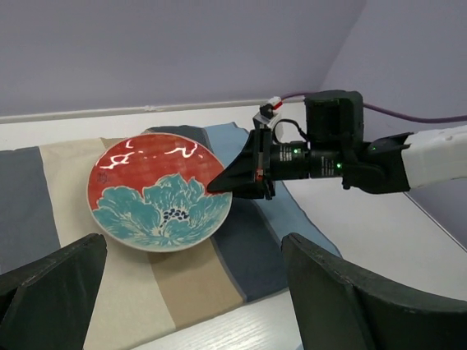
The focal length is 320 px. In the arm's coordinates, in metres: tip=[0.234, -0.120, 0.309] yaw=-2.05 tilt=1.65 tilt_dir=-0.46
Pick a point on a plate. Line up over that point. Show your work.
Plate: pixel (159, 193)
Going straight down, the gripper lands: below the picture
Offset right in the picture: about -0.011 m
Offset up in the picture: about 0.283 m
Picture right, in the arm's axes = (cos(yaw), sin(yaw)) = (cos(-2.05), sin(-2.05)) = (-0.461, -0.887)
Picture up, in the arm's axes = (-sin(yaw), cos(yaw)) = (0.887, -0.461)
Move = offset right * picture right + offset up * picture up = -0.011 * (-0.461, -0.887) + 0.283 * (0.887, -0.461) = (0.256, -0.121) m
New position = tip + move = (0.234, -0.120) + (0.256, -0.121) = (0.490, -0.241) m
Length of the move = sqrt(0.256^2 + (-0.121)^2) = 0.283 m
Lined up already (within 0.02 m)? 0.283 >= 0.02, so no
